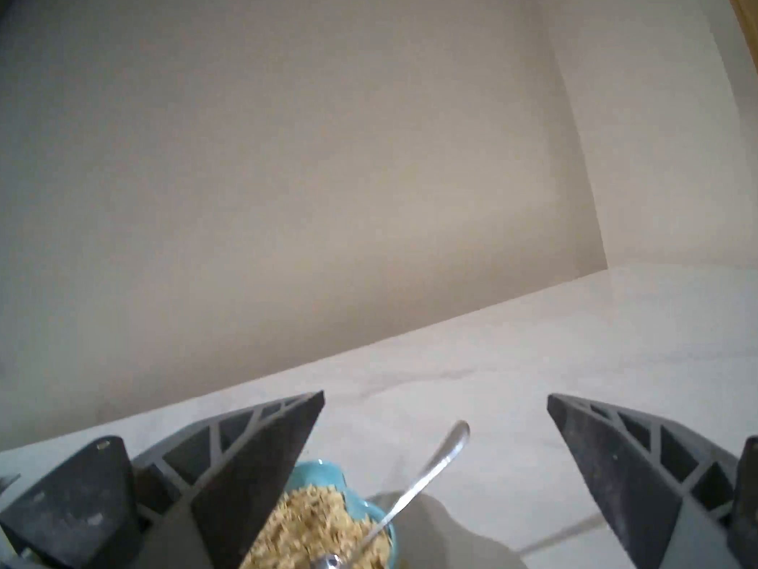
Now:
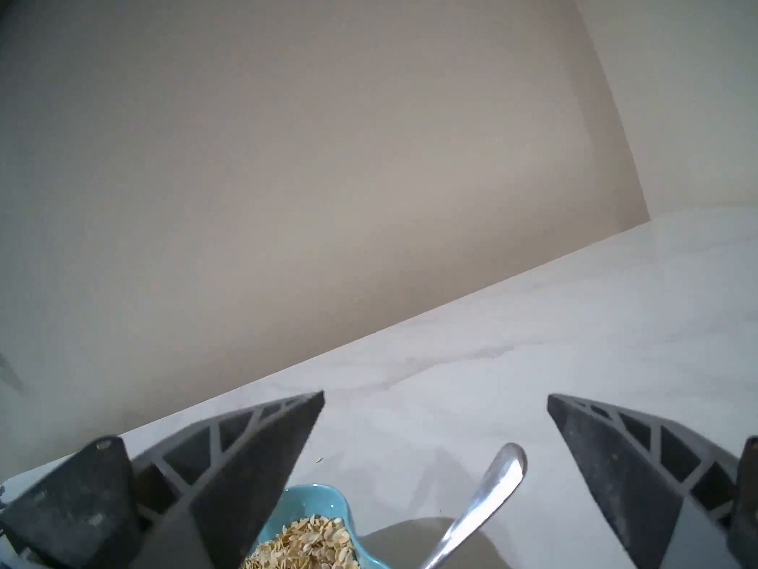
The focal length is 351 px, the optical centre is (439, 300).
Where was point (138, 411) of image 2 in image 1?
[116, 405]
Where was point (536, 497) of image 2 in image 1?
[478, 478]
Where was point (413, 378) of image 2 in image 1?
[388, 391]
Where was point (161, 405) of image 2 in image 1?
[138, 401]
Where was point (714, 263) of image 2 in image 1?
[647, 314]
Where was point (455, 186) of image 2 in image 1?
[438, 223]
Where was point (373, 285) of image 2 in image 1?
[355, 306]
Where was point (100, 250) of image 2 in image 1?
[97, 245]
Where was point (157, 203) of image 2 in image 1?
[159, 209]
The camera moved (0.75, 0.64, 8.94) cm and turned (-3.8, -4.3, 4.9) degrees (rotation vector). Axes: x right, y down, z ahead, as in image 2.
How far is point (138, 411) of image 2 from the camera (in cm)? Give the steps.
Match in image 1: (116, 405)
Lens distortion: too large to triangulate
Depth ~ 90.7 cm
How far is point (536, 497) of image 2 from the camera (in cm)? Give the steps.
Match in image 1: (478, 478)
Lens distortion: too large to triangulate
Depth ~ 20.9 cm
